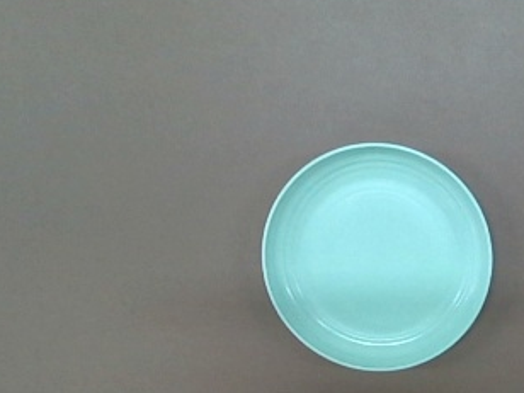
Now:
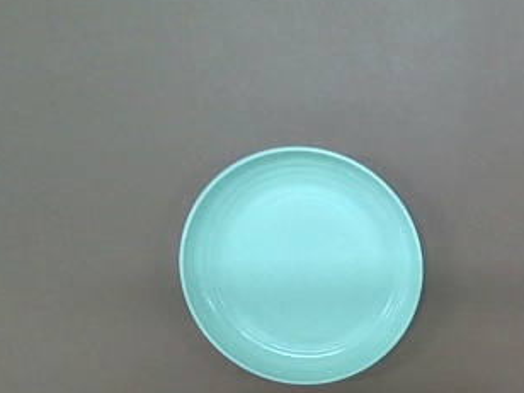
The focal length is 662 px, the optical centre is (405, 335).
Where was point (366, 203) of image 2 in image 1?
[438, 197]
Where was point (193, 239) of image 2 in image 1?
[274, 230]
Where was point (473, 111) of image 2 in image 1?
out of view
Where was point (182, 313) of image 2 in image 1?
[262, 302]
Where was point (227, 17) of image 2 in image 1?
[310, 22]
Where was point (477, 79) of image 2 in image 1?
out of view
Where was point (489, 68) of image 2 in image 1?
out of view
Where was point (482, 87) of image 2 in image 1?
out of view
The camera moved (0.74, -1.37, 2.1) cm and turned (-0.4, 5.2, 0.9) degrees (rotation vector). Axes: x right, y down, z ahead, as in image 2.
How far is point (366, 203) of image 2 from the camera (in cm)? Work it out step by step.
In image 1: (438, 197)
Lens distortion: small
Without the rotation = (438, 197) rotated by (0.4, -5.2, -0.9) degrees = (376, 192)
Disparity in y = 192 − 203 = -11 px
Pixels from centre = 192 − 335 = -143 px
Depth = (focal length × move down − pixels from centre × move ahead) ÷ disparity = (662 × (-1.37) − (-143) × 2.1) ÷ (-11) = (-906.94 − (-300.3)) ÷ (-11) = -606.64 ÷ (-11) = 55.1 cm
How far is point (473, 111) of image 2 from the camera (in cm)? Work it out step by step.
In image 1: out of view, so can't triangulate
Estimated depth ≈ 53.5 cm
